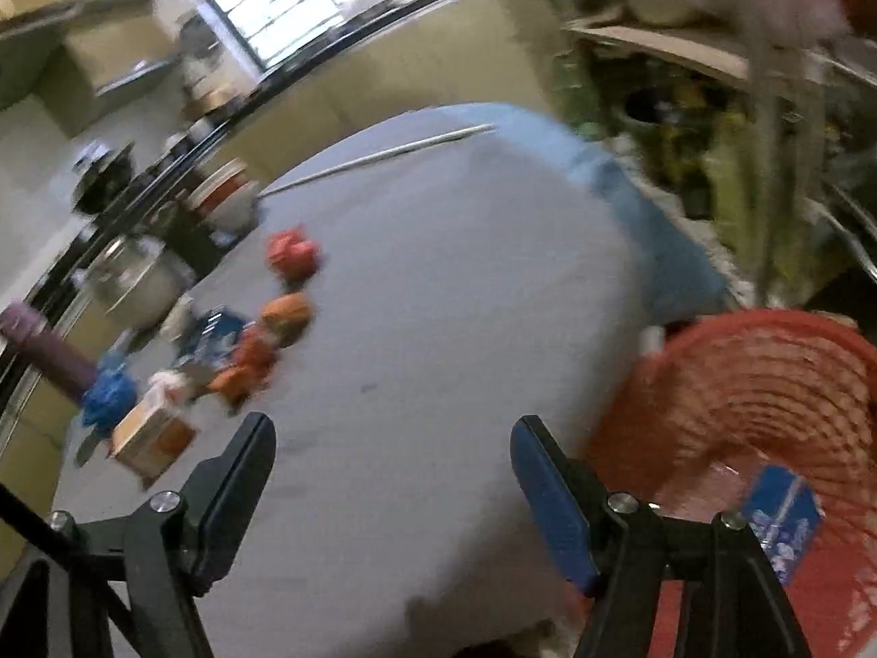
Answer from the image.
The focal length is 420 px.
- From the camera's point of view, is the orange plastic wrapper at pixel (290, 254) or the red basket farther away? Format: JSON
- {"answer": "orange plastic wrapper"}
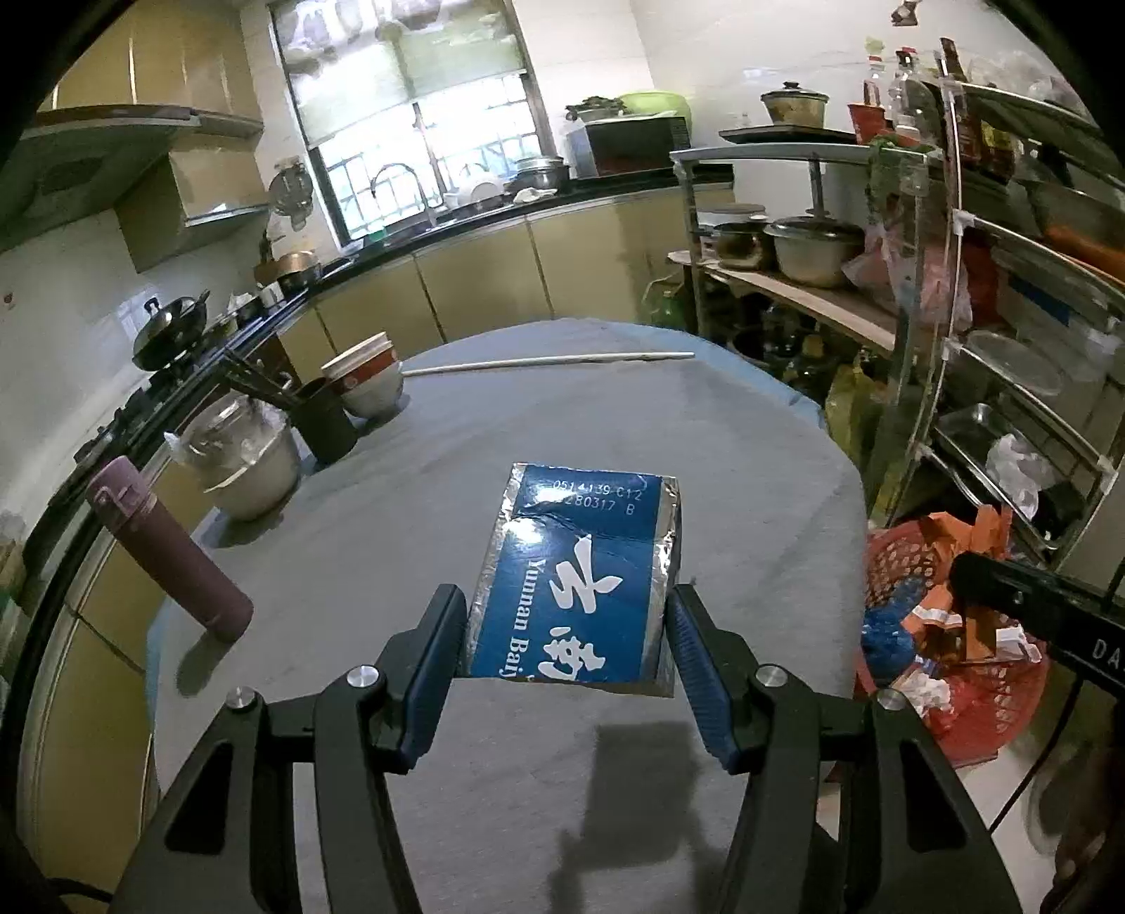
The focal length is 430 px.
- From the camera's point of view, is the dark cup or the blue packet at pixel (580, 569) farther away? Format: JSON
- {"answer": "dark cup"}
